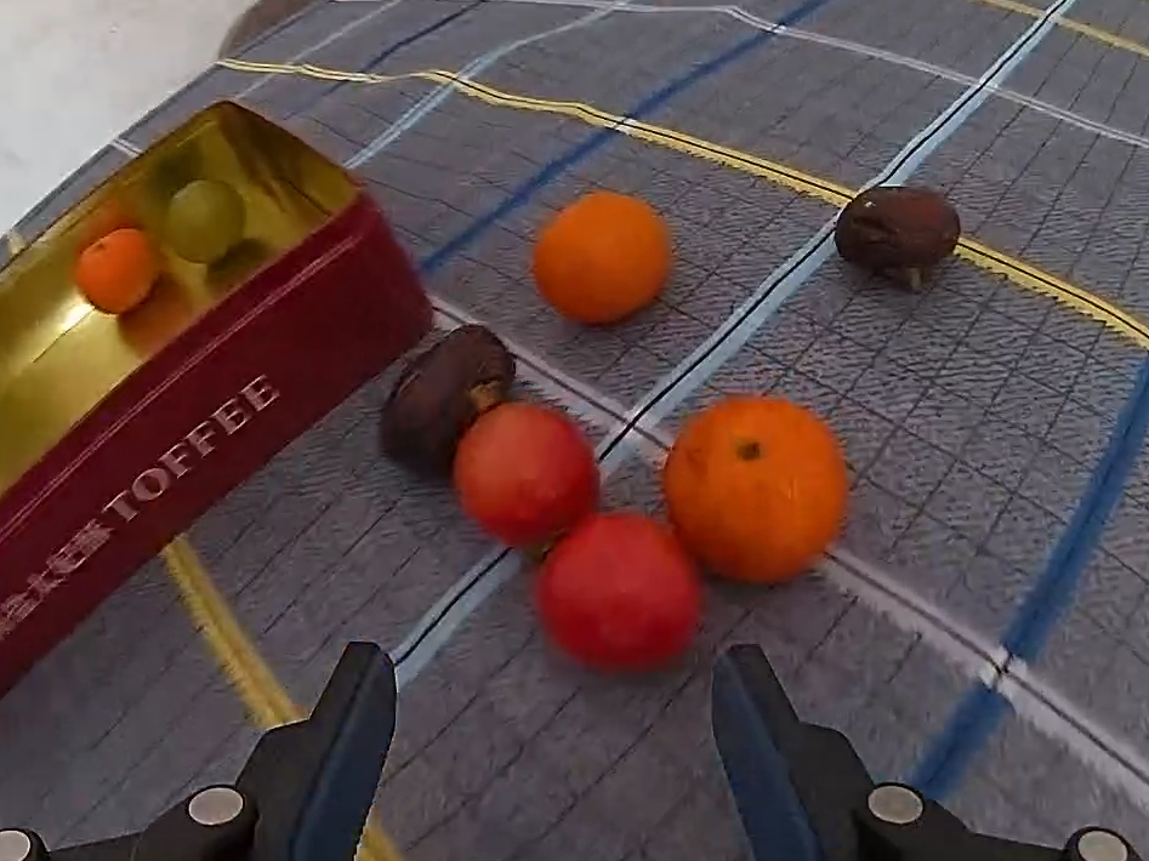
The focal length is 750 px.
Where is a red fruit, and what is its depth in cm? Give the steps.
Position in the image: (619, 594)
Edge pixels: (536, 591), (700, 591)
Apparent size = 700 - 536 = 164 px
Actual size ≈ 3.0 cm
Distance = focal length · actual size / apparent size = 750 · 3.0 / 164 = 13.7 cm
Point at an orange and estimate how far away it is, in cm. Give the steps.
Position in the image: (606, 249)
Edge pixels: (542, 294), (663, 221)
Apparent size = √((663 - 542)² + (294 - 221)²) = 141 px
Actual size ≈ 3.8 cm
Distance = focal length · actual size / apparent size = 750 · 3.8 / 141 = 20.2 cm
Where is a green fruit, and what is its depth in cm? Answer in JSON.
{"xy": [202, 216], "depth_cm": 26.6}
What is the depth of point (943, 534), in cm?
14.4
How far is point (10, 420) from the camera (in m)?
0.28
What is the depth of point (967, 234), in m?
0.19
